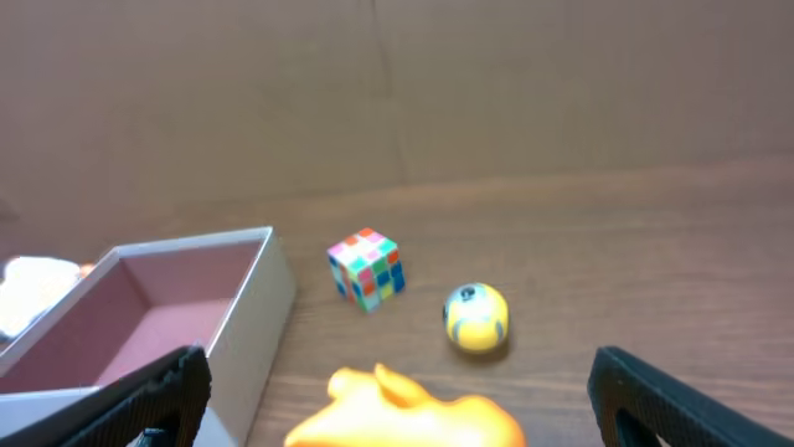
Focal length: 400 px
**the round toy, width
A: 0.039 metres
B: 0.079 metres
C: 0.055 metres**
C

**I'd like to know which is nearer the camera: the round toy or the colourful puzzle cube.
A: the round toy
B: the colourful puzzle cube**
A

